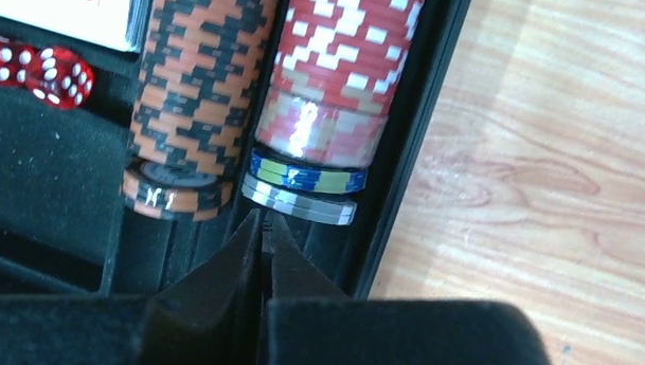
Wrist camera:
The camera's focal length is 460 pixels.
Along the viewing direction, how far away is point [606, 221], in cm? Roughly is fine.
Roughly 18 cm from the viewpoint.
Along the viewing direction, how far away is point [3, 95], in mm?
I'd estimate 173 mm.
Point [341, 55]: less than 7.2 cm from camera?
no
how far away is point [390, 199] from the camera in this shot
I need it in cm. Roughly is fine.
16 cm or so.
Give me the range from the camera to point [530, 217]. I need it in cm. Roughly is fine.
It's 18 cm away.
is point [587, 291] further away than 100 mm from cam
yes
